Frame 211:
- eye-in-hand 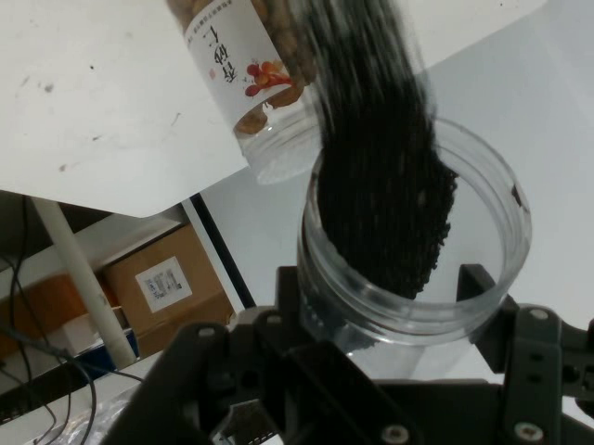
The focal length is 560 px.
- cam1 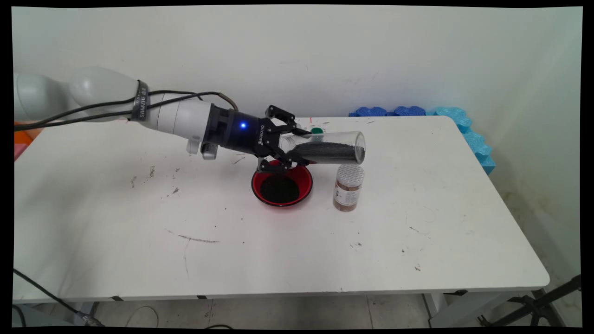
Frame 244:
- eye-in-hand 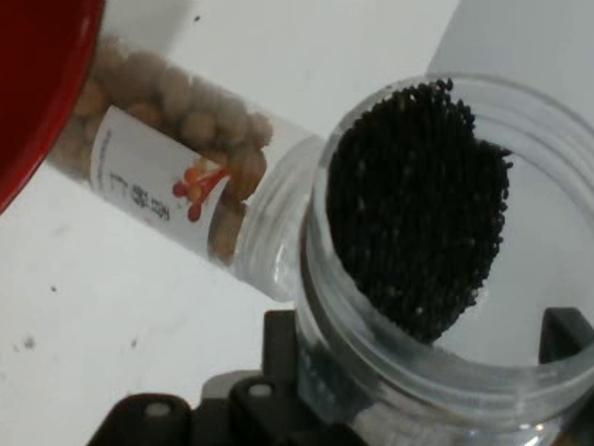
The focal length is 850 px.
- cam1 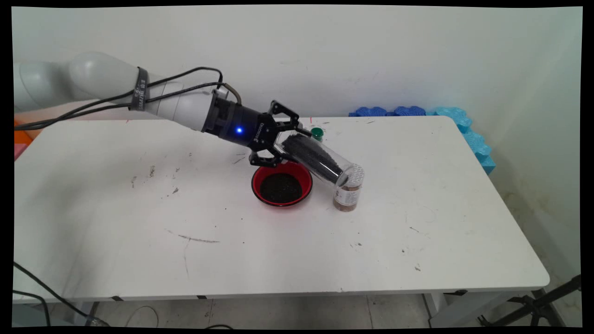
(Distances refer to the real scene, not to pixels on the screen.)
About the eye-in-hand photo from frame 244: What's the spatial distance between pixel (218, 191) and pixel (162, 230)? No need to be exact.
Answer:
38 mm
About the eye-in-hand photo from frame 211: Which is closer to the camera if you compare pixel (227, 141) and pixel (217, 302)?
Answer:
pixel (227, 141)
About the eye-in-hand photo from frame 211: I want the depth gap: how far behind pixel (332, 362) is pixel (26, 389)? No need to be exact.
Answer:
1012 mm
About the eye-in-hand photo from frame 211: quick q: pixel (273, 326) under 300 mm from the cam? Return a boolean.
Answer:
true
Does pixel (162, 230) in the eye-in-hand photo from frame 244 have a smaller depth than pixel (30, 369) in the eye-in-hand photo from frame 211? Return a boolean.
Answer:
true
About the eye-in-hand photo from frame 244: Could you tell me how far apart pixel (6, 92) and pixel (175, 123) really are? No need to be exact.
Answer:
77 mm
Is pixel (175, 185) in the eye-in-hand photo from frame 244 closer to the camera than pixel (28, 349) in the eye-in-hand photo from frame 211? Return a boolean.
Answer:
true
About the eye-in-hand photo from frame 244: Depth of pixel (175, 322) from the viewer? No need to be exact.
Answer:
544 mm
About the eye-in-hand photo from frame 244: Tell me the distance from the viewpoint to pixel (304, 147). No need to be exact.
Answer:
317 mm
